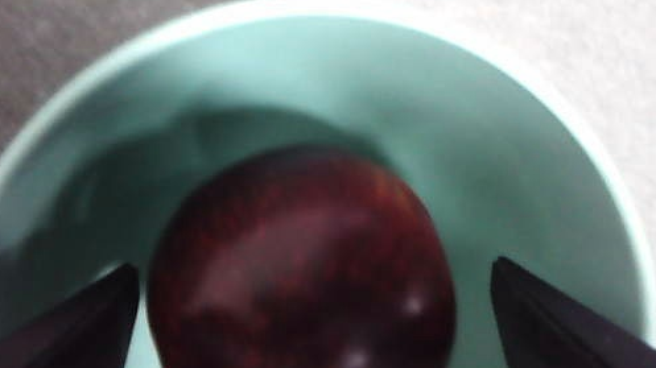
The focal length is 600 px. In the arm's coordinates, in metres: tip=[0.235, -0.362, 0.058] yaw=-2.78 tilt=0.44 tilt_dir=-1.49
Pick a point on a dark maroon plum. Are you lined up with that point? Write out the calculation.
Dark maroon plum: at (301, 300)
Going straight down, the gripper lands at: (322, 277)
Gap right in the image ≈ -0.006 m
Gap up in the image ≈ 0.000 m
Image right, in the arm's axes = (cos(yaw), sin(yaw)) = (cos(-2.78), sin(-2.78)) = (-0.935, -0.354)
Image up, in the arm's axes = (-sin(yaw), cos(yaw)) = (0.354, -0.935)
Move = gap right * image right + gap up * image up = -0.006 * (-0.935, -0.354) + 0.000 * (0.354, -0.935) = (0.006, 0.002) m
Target = tip + move = (0.235, -0.362) + (0.006, 0.002) = (0.241, -0.360) m
Distance to move = sqrt(0.006^2 + 0.002^2) = 0.006 m
Lined up (within 0.02 m)? 0.006 < 0.02, so yes
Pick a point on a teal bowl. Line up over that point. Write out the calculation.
Teal bowl: at (321, 67)
Going straight down, the gripper lands at: (322, 277)
Gap right in the image ≈ 0.000 m
Gap up in the image ≈ 0.044 m
Image right, in the arm's axes = (cos(yaw), sin(yaw)) = (cos(-2.78), sin(-2.78)) = (-0.935, -0.354)
Image up, in the arm's axes = (-sin(yaw), cos(yaw)) = (0.354, -0.935)
Move = gap right * image right + gap up * image up = 0.000 * (-0.935, -0.354) + 0.044 * (0.354, -0.935) = (0.016, -0.041) m
Target = tip + move = (0.235, -0.362) + (0.016, -0.041) = (0.251, -0.403) m
Distance to move = sqrt(0.016^2 + (-0.041)^2) = 0.044 m
Lined up to begin with (within 0.02 m)? 0.044 >= 0.02, so no
